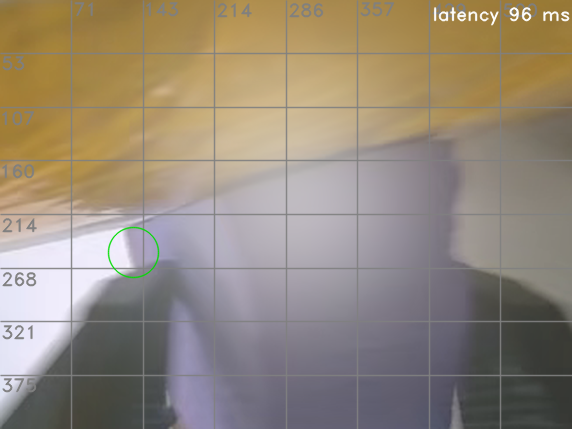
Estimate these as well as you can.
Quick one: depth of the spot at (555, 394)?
Around 7.0 cm.
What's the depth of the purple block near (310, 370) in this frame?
It's roughly 7.7 cm from the lens.
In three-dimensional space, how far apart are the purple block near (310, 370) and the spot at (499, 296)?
2.3 cm
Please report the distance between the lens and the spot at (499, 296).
It's 7.9 cm away.
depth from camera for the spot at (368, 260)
7.3 cm, roughly.
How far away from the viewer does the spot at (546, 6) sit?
Maybe 6.7 cm.
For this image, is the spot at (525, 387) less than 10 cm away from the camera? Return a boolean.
True
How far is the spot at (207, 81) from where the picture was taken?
That's 6.6 cm.
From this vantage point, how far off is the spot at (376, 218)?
Around 7.3 cm.
